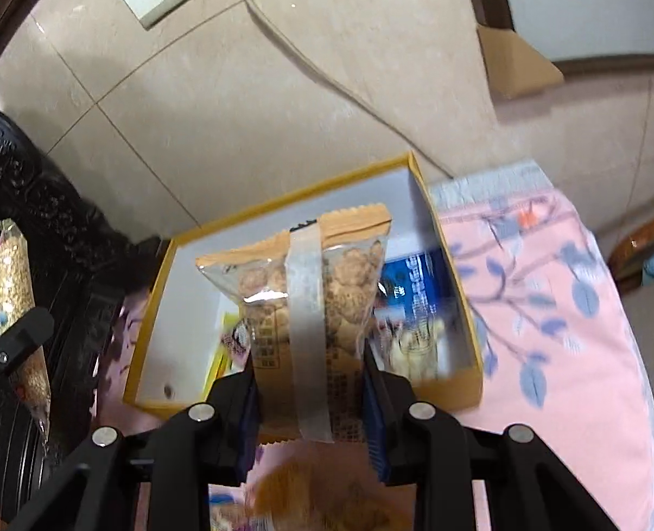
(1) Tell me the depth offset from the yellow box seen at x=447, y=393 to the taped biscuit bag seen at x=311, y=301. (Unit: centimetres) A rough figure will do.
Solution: Around -11 cm
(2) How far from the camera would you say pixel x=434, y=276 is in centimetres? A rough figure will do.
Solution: Around 33 cm
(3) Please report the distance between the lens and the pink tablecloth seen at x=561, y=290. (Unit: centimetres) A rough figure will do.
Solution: Around 29 cm
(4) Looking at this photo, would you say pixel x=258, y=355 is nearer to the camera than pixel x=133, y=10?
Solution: Yes
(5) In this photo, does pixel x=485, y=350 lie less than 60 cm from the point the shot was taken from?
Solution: Yes
